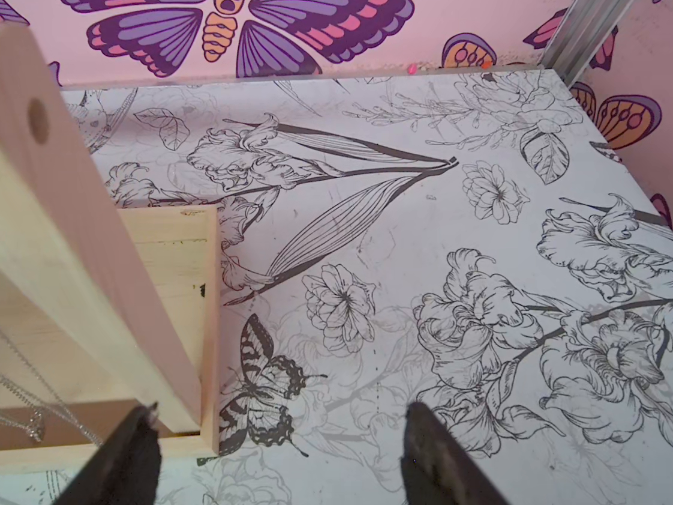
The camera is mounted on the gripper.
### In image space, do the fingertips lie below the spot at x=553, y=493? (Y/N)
N

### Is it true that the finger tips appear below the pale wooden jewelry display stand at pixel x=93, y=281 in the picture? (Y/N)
Y

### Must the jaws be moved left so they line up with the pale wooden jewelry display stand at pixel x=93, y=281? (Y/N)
Y

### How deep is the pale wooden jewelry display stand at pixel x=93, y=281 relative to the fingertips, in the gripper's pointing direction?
0.7 centimetres

